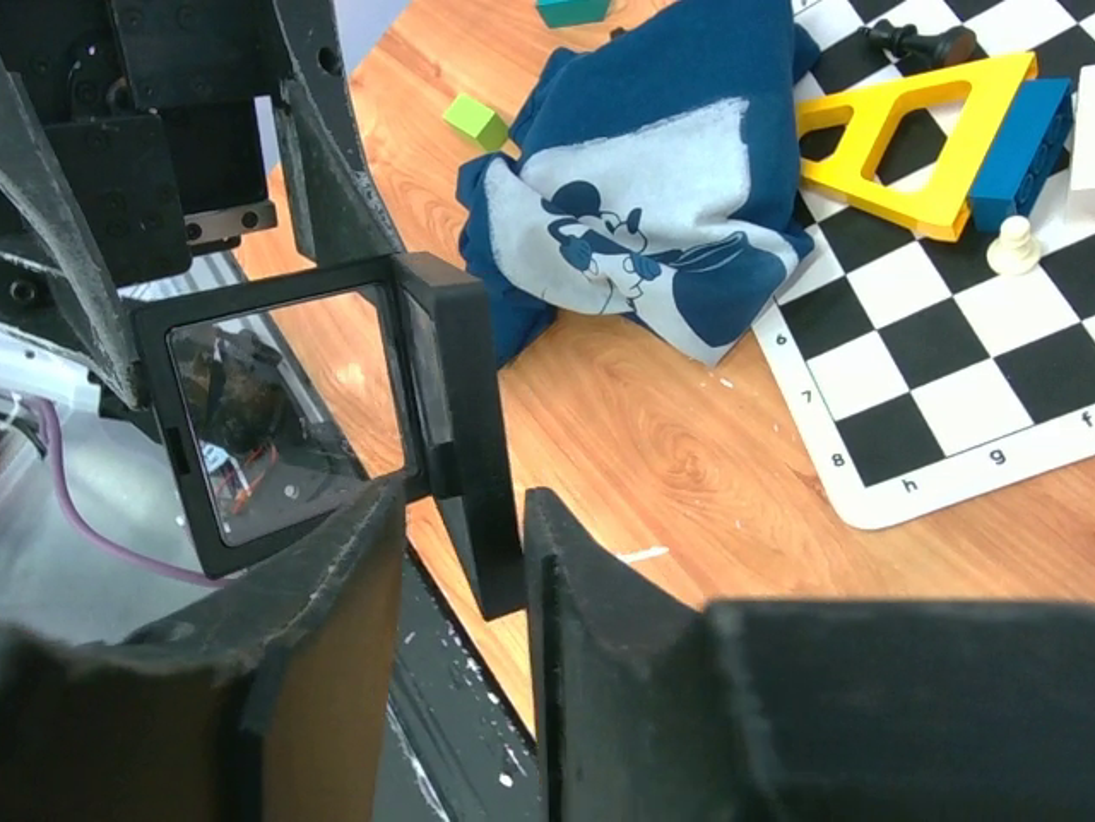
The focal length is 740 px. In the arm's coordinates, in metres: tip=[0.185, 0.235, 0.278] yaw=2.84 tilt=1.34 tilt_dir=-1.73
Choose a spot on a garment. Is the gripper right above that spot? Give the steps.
Garment: at (632, 223)
Where the gripper would land: (477, 503)
Gap right in the picture ~ -0.024 m, ignoring height (the point only appears right of the landing spot because of the viewpoint)
Gap up in the picture ~ 0.216 m
Picture right, in the arm's axes = (cos(yaw), sin(yaw)) = (cos(2.84), sin(2.84)) = (-0.955, 0.297)
Picture up, in the arm's axes = (-sin(yaw), cos(yaw)) = (-0.297, -0.955)
Move = gap right * picture right + gap up * picture up = -0.024 * (-0.955, 0.297) + 0.216 * (-0.297, -0.955) = (-0.041, -0.213) m
Goal = tip + move = (0.185, 0.235) + (-0.041, -0.213) = (0.144, 0.022) m
Distance to move = sqrt((-0.041)**2 + (-0.213)**2) = 0.217 m
Lined up (within 0.02 m)? 0.217 >= 0.02, so no
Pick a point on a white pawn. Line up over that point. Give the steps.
White pawn: at (1013, 252)
Where the gripper would land: (477, 503)
Gap right in the picture ~ 0.144 m
Gap up in the picture ~ 0.160 m
Picture right, in the arm's axes = (cos(yaw), sin(yaw)) = (cos(2.84), sin(2.84)) = (-0.955, 0.297)
Picture up, in the arm's axes = (-sin(yaw), cos(yaw)) = (-0.297, -0.955)
Move = gap right * picture right + gap up * picture up = 0.144 * (-0.955, 0.297) + 0.160 * (-0.297, -0.955) = (-0.185, -0.110) m
Goal = tip + move = (0.185, 0.235) + (-0.185, -0.110) = (0.000, 0.125) m
Distance to move = sqrt((-0.185)**2 + (-0.110)**2) = 0.215 m
Lined up already (within 0.02 m)? 0.215 >= 0.02, so no
